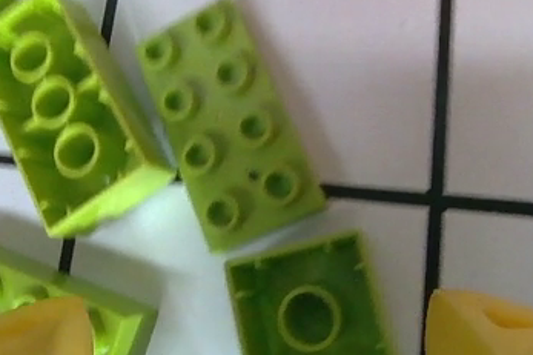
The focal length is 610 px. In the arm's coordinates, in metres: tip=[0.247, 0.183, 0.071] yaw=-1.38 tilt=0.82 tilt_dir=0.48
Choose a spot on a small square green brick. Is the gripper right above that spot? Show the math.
Small square green brick: at (306, 300)
Spot straight below the gripper: (318, 316)
Gap right in the image: about -0.002 m
Gap up in the image: about 0.004 m
Image right, in the arm's axes = (cos(yaw), sin(yaw)) = (cos(-1.38), sin(-1.38)) = (0.190, -0.982)
Image up, in the arm's axes = (-sin(yaw), cos(yaw)) = (0.982, 0.190)
Move = gap right * image right + gap up * image up = -0.002 * (0.190, -0.982) + 0.004 * (0.982, 0.190) = (0.004, 0.003) m
New position = tip + move = (0.247, 0.183) + (0.004, 0.003) = (0.251, 0.186) m
Length of the move = sqrt(0.004^2 + 0.003^2) = 0.005 m
Lined up (within 0.02 m)? 0.005 < 0.02, so yes
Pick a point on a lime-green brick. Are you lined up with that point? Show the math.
Lime-green brick: at (77, 128)
Spot straight below the gripper: (318, 316)
Gap right in the image: about -0.058 m
Gap up in the image: about 0.047 m
Image right, in the arm's axes = (cos(yaw), sin(yaw)) = (cos(-1.38), sin(-1.38)) = (0.190, -0.982)
Image up, in the arm's axes = (-sin(yaw), cos(yaw)) = (0.982, 0.190)
Move = gap right * image right + gap up * image up = -0.058 * (0.190, -0.982) + 0.047 * (0.982, 0.190) = (0.035, 0.066) m
New position = tip + move = (0.247, 0.183) + (0.035, 0.066) = (0.282, 0.249) m
Length of the move = sqrt(0.035^2 + 0.066^2) = 0.075 m
Lined up (within 0.02 m)? 0.075 >= 0.02, so no
